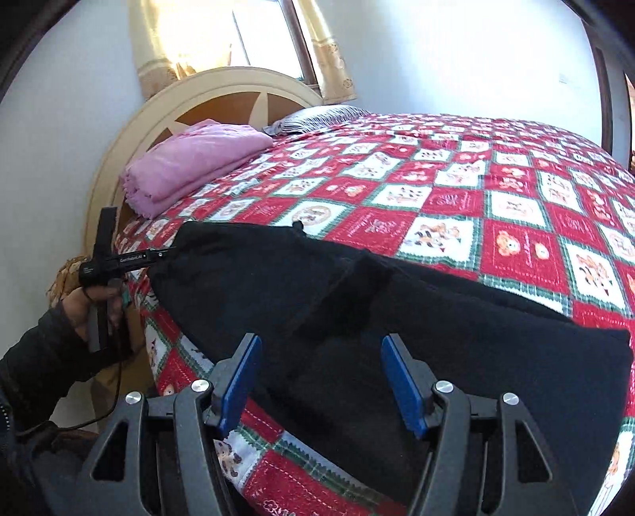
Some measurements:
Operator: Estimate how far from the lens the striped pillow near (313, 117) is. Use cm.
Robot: 114.3 centimeters.
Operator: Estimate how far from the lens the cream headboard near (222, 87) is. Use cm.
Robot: 95.4 centimeters.
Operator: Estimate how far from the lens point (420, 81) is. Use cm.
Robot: 156.4 centimeters.
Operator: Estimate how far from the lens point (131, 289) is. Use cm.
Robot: 41.4 centimeters.
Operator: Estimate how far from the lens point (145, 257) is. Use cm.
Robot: 28.0 centimeters.
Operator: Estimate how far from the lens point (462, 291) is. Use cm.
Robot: 15.3 centimeters.
